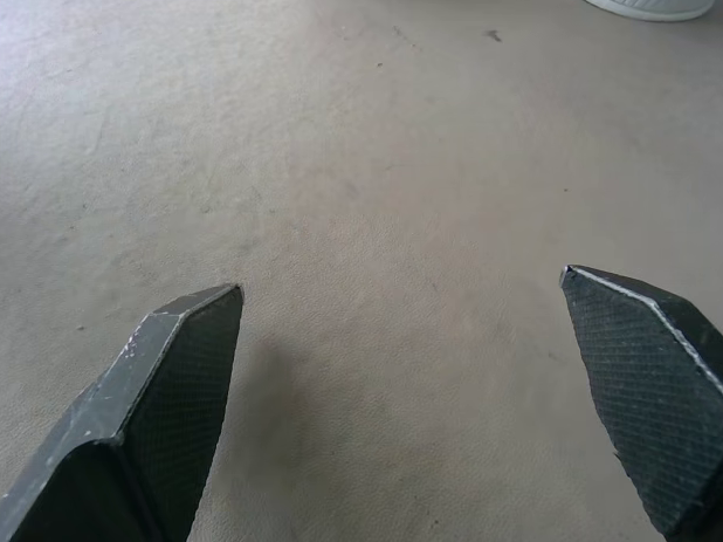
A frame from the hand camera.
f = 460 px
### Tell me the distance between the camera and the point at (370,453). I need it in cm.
9.6 cm

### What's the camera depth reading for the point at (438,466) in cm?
9.6 cm

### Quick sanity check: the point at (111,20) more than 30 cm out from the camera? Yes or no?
No

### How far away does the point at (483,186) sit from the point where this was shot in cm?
14.1 cm

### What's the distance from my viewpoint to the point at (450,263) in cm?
12.4 cm

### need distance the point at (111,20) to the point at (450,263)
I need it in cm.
15.6 cm

